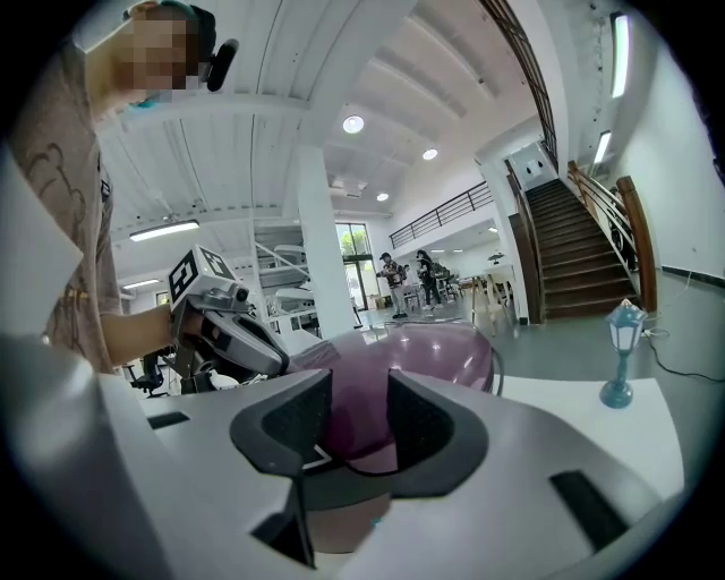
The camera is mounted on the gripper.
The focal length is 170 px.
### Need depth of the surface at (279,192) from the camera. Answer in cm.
239.0

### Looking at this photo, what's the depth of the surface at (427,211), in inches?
264.7

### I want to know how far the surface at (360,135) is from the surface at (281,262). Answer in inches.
226.1

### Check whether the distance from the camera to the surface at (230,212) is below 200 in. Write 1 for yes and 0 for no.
1

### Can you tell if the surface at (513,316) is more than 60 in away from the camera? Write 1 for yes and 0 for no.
1

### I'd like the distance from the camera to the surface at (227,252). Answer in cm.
383.9

